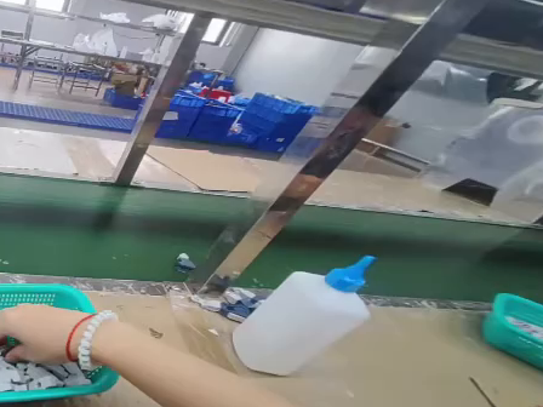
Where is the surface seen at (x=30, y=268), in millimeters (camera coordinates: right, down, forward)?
(-292, 121, 472)

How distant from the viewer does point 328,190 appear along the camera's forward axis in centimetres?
141.5

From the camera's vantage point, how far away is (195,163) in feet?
3.668

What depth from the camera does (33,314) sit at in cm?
30.6

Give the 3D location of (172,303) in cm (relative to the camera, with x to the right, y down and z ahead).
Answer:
(-11.2, 17.9, 54.4)

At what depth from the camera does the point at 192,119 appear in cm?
419.1

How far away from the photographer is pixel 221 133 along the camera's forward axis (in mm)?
4535

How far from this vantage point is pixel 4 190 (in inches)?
24.09

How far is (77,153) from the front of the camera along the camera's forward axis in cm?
99.6

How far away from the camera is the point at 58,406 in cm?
31.7

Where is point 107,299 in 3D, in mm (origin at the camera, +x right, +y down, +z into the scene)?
(-184, 167, 489)

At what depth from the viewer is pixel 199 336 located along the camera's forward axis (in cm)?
51.0
